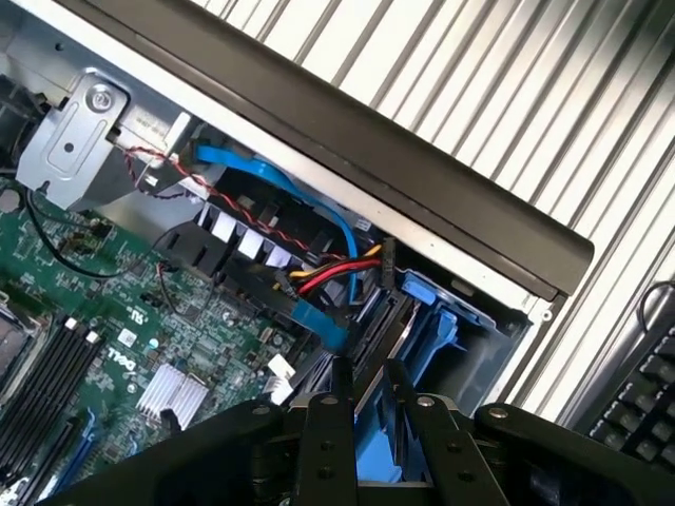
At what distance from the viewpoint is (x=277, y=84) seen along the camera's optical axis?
0.196 metres

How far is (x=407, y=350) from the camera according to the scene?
0.246 m

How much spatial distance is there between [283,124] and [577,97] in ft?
1.011

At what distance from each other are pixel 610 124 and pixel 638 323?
0.178 meters

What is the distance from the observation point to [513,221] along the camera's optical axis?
0.192m

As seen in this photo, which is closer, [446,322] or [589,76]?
[446,322]

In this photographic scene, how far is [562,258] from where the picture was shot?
190 millimetres

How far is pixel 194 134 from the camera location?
227 mm

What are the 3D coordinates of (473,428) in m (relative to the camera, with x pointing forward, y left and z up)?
(0.104, -0.034, -0.043)

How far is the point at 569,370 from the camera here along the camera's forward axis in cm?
36.4

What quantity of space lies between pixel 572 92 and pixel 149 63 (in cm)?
35.1

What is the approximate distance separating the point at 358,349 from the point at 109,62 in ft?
0.622

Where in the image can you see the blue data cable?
[269, 178]

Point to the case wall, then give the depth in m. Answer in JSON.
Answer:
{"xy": [423, 196], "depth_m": 0.192}

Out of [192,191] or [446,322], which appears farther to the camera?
[192,191]

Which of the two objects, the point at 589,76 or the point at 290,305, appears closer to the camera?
the point at 290,305

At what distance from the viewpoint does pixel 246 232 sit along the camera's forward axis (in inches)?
10.57

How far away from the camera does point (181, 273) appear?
35.0 cm

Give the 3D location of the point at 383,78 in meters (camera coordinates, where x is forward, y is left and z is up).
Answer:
(0.373, -0.042, 0.162)
